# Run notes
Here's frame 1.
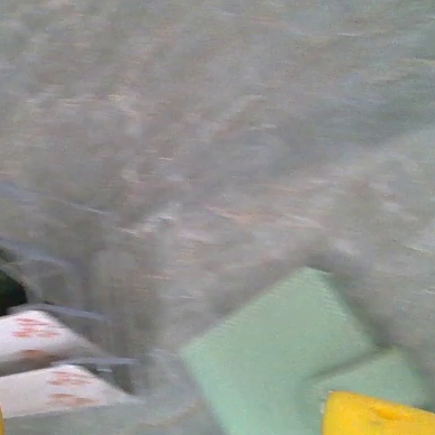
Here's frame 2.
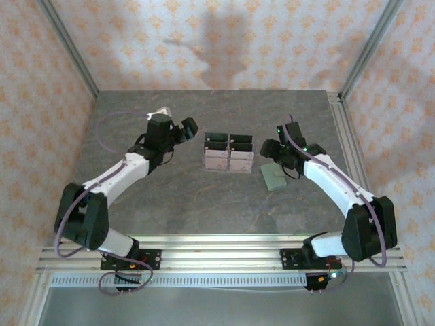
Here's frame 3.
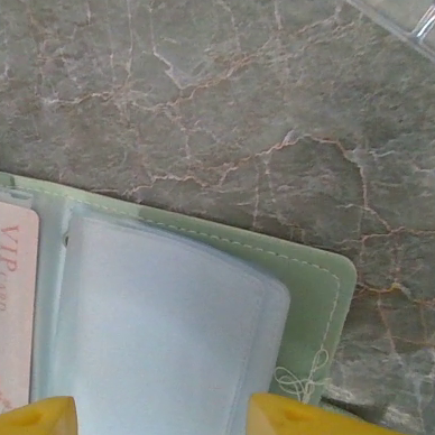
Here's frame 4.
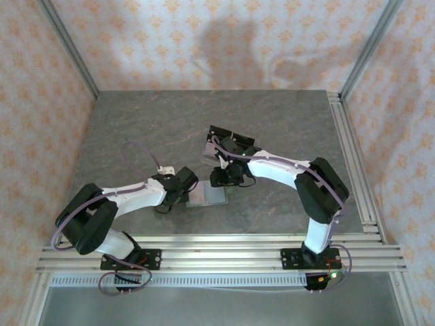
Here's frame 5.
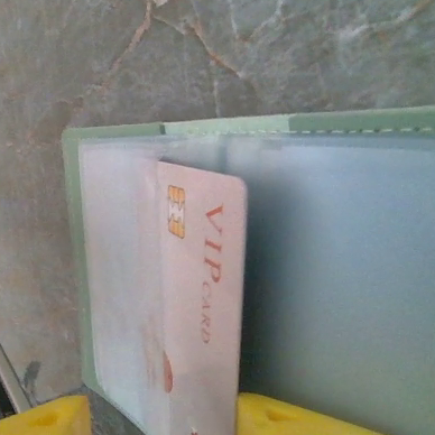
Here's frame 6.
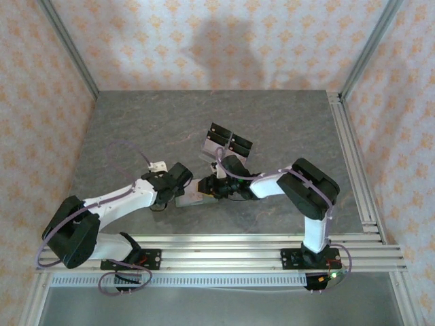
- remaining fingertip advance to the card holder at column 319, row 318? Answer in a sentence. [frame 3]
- That'd be 2.6 cm.
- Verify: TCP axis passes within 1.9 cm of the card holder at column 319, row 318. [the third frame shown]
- no
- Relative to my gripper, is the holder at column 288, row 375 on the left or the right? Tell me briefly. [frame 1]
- Right, that's it.
